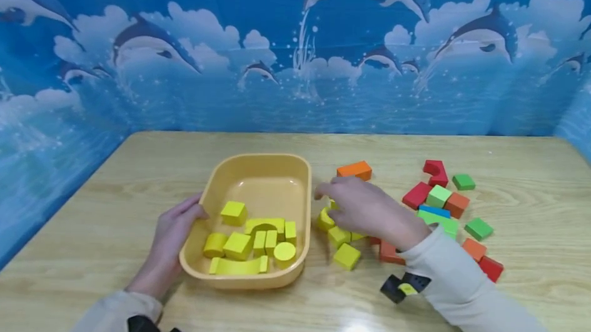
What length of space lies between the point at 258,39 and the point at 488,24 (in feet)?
1.282

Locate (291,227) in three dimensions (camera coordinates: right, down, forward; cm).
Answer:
(-0.5, 10.2, 45.1)

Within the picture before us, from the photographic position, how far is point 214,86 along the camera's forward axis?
59.7 centimetres

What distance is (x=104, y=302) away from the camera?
0.347m

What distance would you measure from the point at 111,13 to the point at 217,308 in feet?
1.710

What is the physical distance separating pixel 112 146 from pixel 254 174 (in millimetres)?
365

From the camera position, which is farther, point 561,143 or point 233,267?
point 561,143

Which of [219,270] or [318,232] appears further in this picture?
[318,232]

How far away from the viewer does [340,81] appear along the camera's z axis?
56.8cm

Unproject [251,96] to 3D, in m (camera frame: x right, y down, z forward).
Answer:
(-0.089, -0.158, 0.611)

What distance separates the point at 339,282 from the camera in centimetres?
41.2

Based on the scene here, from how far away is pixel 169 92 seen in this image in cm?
63.8

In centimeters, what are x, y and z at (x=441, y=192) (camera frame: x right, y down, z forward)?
(24.7, 5.0, 48.4)

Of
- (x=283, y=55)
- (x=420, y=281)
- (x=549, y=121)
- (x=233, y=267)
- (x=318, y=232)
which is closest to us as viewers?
(x=420, y=281)

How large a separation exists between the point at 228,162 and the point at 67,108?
0.308 meters

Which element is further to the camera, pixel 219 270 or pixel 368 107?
pixel 368 107

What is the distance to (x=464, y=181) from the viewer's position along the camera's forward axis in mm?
514

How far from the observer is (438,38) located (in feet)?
1.547

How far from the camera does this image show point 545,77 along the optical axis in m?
0.512

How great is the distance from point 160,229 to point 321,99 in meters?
0.384

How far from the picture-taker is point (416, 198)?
0.495 meters

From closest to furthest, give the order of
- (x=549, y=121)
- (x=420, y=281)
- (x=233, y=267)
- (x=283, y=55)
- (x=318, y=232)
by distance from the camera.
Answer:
(x=420, y=281), (x=233, y=267), (x=318, y=232), (x=283, y=55), (x=549, y=121)

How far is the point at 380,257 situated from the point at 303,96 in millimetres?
365
